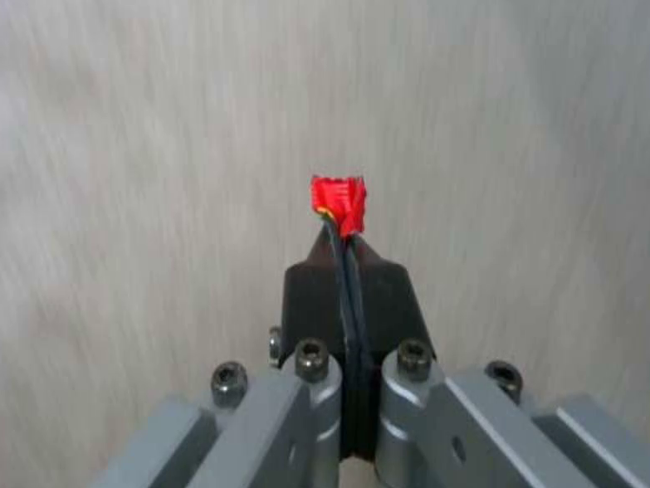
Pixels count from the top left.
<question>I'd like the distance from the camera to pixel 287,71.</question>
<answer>Estimated at 0.245 m.</answer>
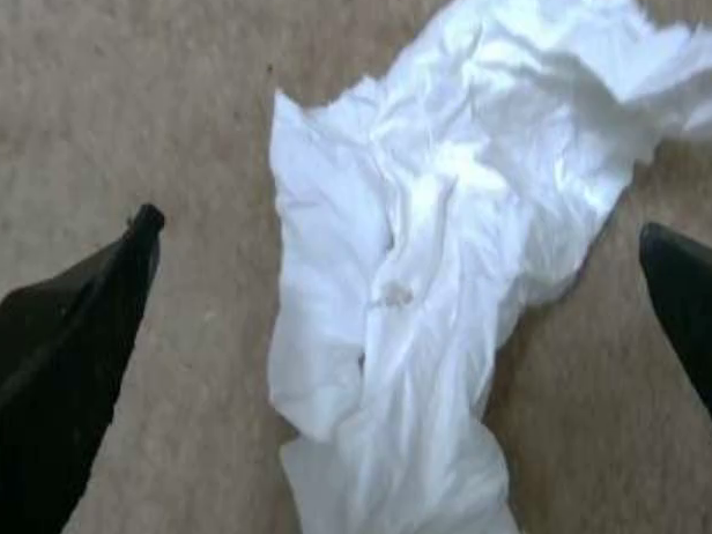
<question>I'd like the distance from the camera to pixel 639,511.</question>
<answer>Estimated at 0.143 m.</answer>
